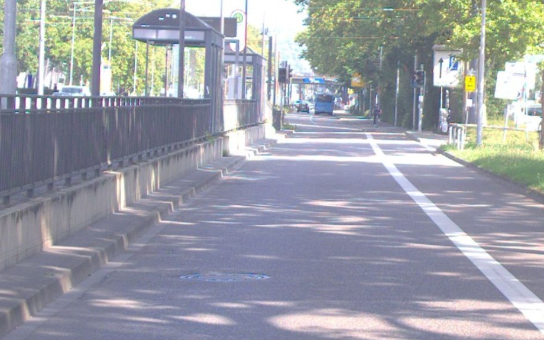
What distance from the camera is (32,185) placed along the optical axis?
58.6 ft

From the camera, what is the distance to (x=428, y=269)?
60.0ft

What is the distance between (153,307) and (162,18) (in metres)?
32.5

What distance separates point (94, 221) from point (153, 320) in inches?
289

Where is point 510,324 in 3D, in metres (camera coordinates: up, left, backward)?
(-1.07, -1.65, -13.99)

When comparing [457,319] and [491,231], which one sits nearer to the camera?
[457,319]

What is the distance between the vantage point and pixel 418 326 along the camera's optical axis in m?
13.7

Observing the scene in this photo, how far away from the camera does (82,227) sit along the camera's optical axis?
792 inches

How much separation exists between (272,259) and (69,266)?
3203 millimetres

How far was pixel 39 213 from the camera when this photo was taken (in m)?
17.2

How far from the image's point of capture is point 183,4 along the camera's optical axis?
4703 centimetres

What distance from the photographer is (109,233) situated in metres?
20.9

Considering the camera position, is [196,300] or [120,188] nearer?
[196,300]

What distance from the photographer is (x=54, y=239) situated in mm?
18161

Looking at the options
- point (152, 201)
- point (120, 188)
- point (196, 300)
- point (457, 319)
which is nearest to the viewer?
point (457, 319)

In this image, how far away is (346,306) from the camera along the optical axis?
597 inches

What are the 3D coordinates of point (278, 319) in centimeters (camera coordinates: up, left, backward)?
(-103, -5, -1410)

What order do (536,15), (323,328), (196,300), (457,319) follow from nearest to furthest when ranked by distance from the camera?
1. (323,328)
2. (457,319)
3. (196,300)
4. (536,15)

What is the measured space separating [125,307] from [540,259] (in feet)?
19.3

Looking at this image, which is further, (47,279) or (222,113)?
(222,113)

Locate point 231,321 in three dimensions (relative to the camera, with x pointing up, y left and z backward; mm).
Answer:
(-1022, 274, -13815)

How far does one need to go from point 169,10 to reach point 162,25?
39 cm

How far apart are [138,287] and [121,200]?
23.5 feet
